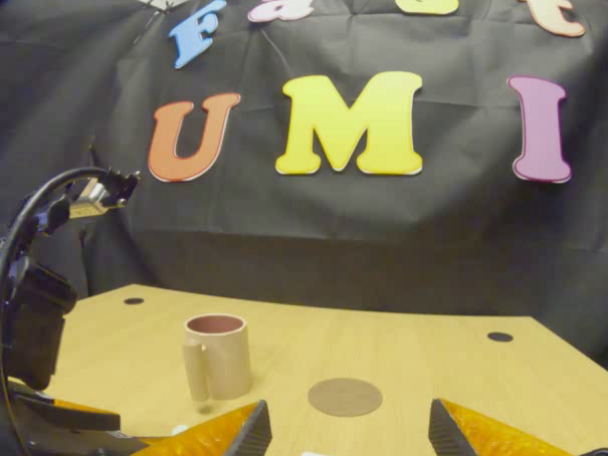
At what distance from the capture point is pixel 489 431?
0.278 ft

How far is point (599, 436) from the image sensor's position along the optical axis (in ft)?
0.52

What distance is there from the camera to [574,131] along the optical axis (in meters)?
0.54

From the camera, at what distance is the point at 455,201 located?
0.65 metres

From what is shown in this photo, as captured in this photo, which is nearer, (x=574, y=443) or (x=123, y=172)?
(x=574, y=443)

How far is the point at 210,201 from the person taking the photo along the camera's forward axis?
33.82 inches

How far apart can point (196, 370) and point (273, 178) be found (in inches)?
23.48

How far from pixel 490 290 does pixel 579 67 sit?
2.547ft

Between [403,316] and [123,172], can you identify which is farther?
[123,172]

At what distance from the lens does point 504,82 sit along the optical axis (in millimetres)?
621

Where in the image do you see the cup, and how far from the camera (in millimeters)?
(216, 357), 333 millimeters

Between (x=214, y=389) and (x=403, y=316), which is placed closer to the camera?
(x=214, y=389)

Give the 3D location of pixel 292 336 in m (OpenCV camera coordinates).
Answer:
(-0.025, 0.221, 0.551)

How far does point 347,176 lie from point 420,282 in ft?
1.09

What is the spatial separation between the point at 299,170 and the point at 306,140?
0.09 m

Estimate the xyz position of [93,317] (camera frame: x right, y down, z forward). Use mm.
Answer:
(-481, 201, 578)

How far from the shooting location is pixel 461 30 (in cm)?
68.5

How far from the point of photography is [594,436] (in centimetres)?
16.2
